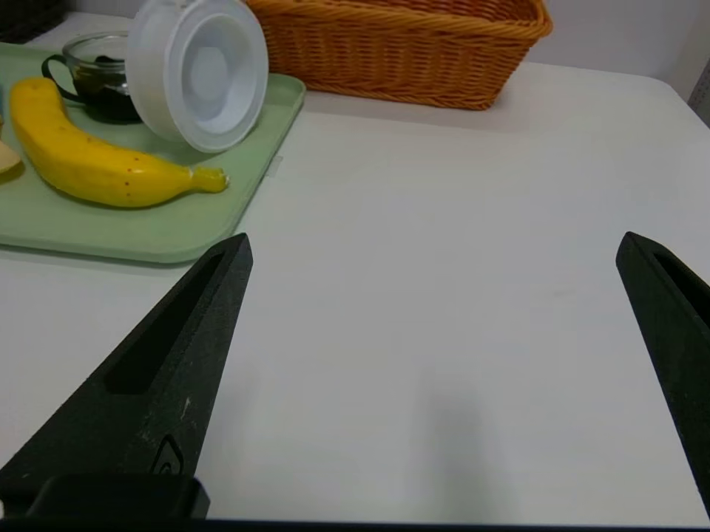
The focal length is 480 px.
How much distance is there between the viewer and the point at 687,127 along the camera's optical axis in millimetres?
448

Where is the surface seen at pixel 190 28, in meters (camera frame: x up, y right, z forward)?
(0.146, -0.100, 0.302)

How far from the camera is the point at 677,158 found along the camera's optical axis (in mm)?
399

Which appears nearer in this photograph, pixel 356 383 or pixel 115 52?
pixel 356 383

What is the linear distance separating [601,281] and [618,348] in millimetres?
51

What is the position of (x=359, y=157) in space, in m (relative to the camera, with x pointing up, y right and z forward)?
(0.085, 0.005, 0.375)

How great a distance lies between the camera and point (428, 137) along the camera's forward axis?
0.40 metres

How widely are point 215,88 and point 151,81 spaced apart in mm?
48

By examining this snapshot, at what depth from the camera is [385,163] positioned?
1.212 feet

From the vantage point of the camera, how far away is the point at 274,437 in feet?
0.67

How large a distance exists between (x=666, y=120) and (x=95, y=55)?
0.52 metres

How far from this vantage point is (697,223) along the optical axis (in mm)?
329

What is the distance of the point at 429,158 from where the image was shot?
0.38 meters

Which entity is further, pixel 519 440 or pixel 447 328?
pixel 447 328

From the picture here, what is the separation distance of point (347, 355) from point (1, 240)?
0.20 m

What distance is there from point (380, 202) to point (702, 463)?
0.880ft

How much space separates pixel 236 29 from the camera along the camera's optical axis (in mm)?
335

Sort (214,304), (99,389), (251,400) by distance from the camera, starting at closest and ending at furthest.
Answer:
(99,389), (214,304), (251,400)

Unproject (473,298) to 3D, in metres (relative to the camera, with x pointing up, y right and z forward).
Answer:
(-0.019, 0.067, 0.266)

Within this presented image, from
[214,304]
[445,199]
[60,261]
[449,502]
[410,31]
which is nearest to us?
[214,304]

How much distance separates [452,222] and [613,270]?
0.11 m

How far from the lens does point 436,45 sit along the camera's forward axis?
0.40m

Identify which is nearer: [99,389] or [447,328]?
[99,389]
